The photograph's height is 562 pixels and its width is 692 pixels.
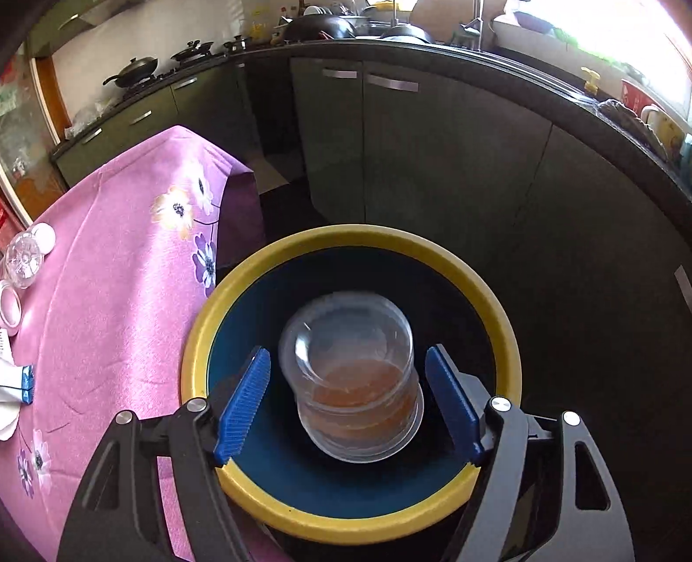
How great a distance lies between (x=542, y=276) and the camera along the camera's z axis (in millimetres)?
342

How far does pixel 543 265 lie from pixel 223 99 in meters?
1.737

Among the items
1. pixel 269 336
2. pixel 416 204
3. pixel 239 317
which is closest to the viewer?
pixel 239 317

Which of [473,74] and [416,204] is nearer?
[473,74]

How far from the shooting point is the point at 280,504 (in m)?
0.111

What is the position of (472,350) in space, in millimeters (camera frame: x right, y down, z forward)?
(99, 54, 190)

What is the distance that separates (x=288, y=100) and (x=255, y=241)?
2.078 feet

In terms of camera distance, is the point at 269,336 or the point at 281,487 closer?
the point at 281,487

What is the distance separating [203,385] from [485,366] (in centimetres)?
19.9

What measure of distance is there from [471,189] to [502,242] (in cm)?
10.2

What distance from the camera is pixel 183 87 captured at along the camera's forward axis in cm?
103.3

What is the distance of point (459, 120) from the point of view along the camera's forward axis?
33.8cm

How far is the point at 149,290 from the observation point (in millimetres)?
146

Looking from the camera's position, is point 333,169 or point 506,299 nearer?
point 506,299

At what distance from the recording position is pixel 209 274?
0.247 m

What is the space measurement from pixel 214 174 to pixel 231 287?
0.672 feet

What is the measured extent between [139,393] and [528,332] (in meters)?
0.552

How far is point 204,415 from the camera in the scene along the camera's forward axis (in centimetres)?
6.5

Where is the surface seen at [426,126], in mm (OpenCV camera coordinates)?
(141, -272, 404)

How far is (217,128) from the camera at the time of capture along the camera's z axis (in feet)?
4.389

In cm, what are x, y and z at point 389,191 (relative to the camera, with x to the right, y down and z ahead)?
(10.4, -21.2, 61.3)

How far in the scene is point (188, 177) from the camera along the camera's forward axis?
238 mm

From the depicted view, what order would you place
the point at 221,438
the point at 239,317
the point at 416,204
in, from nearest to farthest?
the point at 221,438 < the point at 239,317 < the point at 416,204
